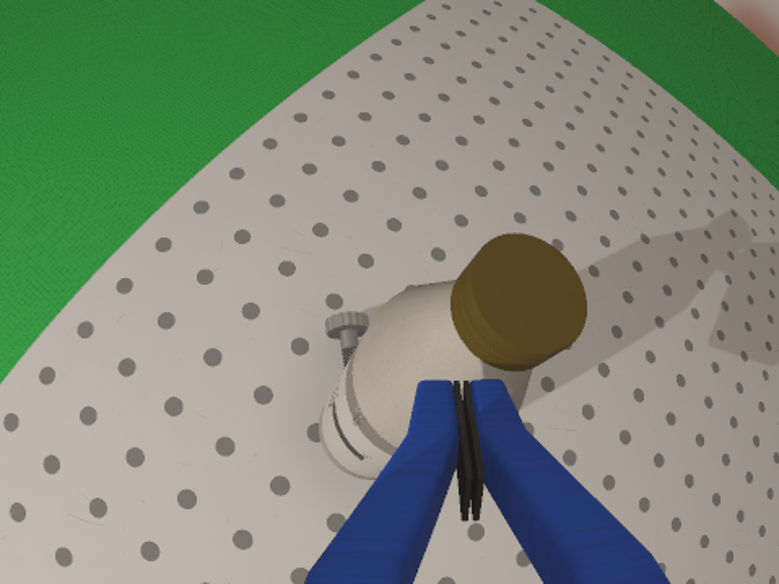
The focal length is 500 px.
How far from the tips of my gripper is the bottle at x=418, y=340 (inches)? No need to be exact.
1 in
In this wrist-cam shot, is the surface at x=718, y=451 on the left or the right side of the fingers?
Right
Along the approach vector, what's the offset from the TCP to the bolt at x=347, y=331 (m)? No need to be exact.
0.15 m
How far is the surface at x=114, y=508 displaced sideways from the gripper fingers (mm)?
Left: 159 mm
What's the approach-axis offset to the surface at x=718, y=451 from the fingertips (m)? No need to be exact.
0.16 m
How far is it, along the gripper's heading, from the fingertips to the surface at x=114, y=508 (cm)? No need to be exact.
6 cm
